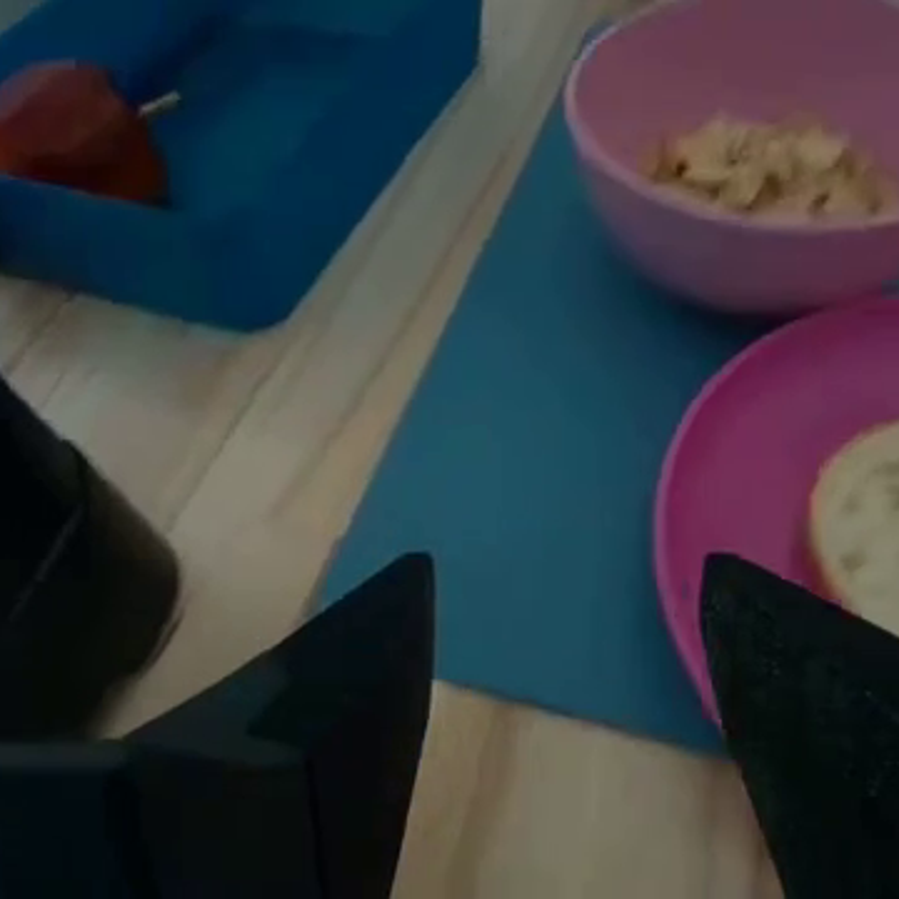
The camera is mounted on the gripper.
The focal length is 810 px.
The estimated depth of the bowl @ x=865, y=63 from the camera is 0.31 m.
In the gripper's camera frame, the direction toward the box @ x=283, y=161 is up.
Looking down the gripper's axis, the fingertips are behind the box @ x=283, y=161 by 0.22 m.
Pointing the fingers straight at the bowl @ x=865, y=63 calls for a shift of 0.13 m to the right and 0.09 m up.
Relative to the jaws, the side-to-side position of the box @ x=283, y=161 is 0.09 m to the left.
